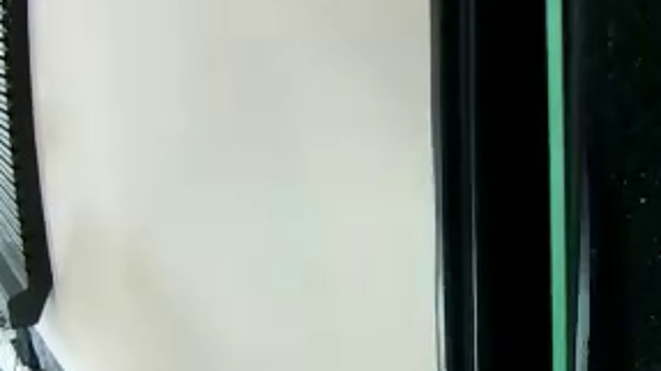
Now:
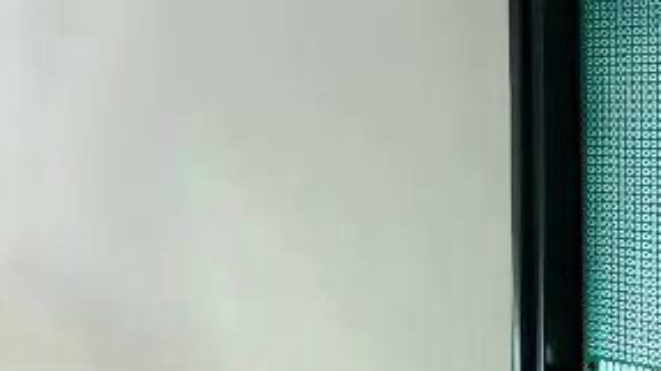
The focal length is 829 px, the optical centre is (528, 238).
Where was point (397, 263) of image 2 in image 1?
[380, 299]
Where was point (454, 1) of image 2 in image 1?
[426, 11]
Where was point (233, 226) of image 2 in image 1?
[245, 225]
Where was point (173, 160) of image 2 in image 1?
[197, 146]
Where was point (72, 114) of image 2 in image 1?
[121, 82]
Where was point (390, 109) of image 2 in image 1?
[369, 129]
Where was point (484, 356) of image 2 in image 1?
out of view
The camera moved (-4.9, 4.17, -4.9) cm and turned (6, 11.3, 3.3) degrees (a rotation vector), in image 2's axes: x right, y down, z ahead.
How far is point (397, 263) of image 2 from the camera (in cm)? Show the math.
Same point in image 1: (380, 299)
Lens distortion: small
With the camera's turn undone = (380, 299) rotated by (-6, -11.3, -3.3) degrees = (206, 408)
Shift in x = 206 - 397 = -191 px
Pixels from centre = 206 - 528 = -322 px
Depth = (focal length · move right - pixels from centre · move ahead) / shift = (829 · (-4.9) - (-322) · (-4.9)) / (-191) = (-4062.1 - 1577.8) / (-191) = -5639.9 / (-191) = 29.5 cm
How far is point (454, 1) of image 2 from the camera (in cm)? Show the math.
Same point in image 1: (426, 11)
Lens distortion: too large to triangulate
Estimated depth ≈ 26.2 cm
